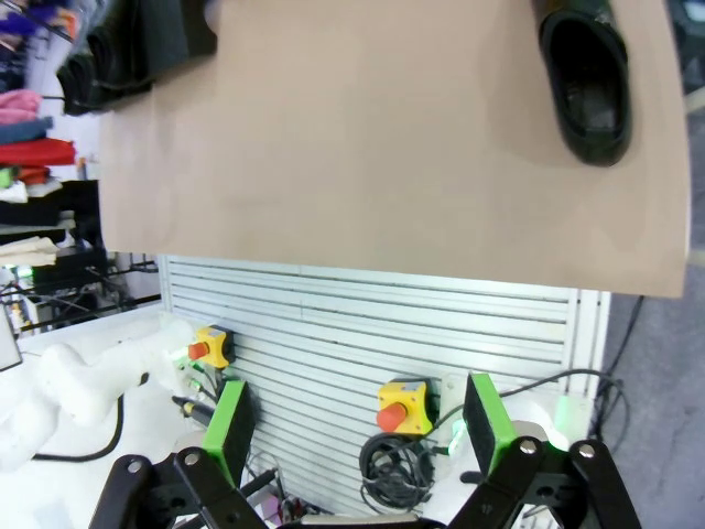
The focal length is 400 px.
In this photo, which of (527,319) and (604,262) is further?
(527,319)

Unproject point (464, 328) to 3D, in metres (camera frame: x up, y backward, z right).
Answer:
(-0.086, -0.591, 0.169)

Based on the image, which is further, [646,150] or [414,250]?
[414,250]

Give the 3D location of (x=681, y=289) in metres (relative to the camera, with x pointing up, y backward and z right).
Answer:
(-0.017, -0.307, 0.331)

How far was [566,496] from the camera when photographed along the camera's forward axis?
0.09 meters

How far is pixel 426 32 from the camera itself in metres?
0.41

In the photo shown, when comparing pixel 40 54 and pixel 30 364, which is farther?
pixel 40 54

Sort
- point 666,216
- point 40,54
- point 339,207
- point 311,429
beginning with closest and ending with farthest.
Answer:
1. point 666,216
2. point 339,207
3. point 311,429
4. point 40,54

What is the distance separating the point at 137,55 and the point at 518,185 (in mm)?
696

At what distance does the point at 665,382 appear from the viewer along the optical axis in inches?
38.98

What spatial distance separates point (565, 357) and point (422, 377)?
9.37 inches

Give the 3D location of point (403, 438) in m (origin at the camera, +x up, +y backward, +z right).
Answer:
(-0.294, -0.666, 0.090)

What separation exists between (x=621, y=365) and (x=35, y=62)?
703.0 centimetres

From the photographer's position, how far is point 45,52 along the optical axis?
3.66m

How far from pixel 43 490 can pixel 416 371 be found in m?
0.96

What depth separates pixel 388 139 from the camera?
18.10 inches

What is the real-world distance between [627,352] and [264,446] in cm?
113.4

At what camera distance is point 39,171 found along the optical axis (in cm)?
148.2

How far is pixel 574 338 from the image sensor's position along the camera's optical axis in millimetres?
499

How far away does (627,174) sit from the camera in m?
0.32

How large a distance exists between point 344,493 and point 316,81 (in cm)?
81.5

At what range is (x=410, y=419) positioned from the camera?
23.42 inches

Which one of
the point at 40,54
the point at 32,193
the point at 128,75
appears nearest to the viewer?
the point at 128,75
